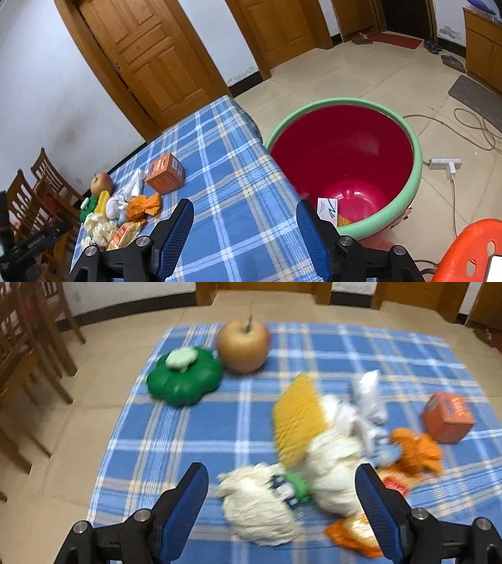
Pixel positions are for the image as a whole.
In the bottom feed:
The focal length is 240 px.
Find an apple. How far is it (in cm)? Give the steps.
Position in the image: (243, 350)
Endpoints: (218, 355), (270, 338)
Apparent span = sqrt((270 - 218)^2 + (355 - 338)^2) = 55 px
Actual span ≈ 6.6 cm
Distance = focal length * actual span / apparent span = 240 * 6.6 / 55 = 28.8 cm
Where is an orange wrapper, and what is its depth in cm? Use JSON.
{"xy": [418, 452], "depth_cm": 19.9}
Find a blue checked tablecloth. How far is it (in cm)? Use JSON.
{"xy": [224, 442], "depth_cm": 23.2}
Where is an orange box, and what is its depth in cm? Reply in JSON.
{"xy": [447, 417], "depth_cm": 21.1}
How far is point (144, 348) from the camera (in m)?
1.274
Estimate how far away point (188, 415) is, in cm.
25.1
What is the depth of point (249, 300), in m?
1.690
